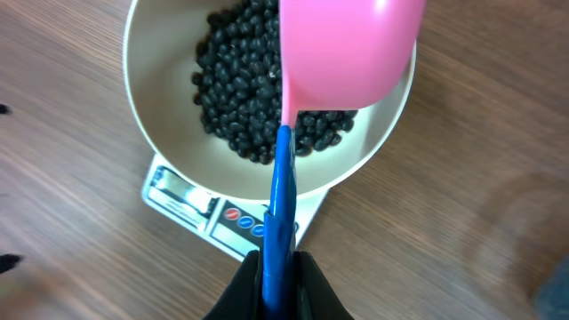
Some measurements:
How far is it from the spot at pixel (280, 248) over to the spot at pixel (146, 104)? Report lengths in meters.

roughly 0.151 m

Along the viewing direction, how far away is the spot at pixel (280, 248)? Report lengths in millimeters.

73 mm.

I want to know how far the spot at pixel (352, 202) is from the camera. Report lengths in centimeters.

The camera is 25.9 cm from the spot at pixel (352, 202).

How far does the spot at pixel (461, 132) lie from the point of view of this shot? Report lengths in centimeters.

That's 23.9 cm.

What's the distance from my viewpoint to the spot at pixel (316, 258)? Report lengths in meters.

Somewhere near 0.268 m.

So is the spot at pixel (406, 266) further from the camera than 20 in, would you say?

no

